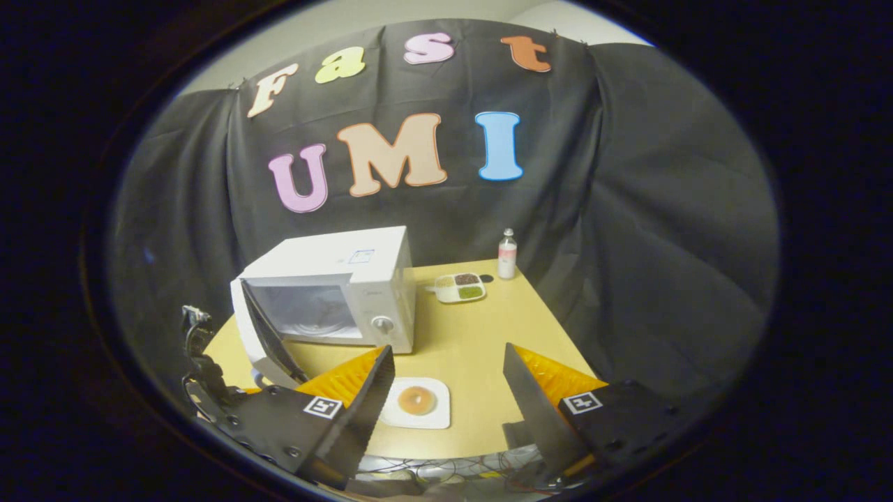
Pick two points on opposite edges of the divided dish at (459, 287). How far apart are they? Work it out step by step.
Real size ≈ 18.5 cm
Edge pixels: (429, 291), (483, 285)
Size in pixels = sqrt((483 - 429)^2 + (291 - 285)^2) = 54 px
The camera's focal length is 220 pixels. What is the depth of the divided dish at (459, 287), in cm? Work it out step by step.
Distance from the camera = focal length * real size / size in pixels = 220 * 18.5 / 54 = 75.4 cm
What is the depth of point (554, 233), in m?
0.864
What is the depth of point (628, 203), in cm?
59.2
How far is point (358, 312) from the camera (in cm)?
41.4
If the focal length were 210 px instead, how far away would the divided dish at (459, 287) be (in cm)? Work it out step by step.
Distance from the camera = focal length * real size / size in pixels = 210 * 18.5 / 54 = 71.9 cm
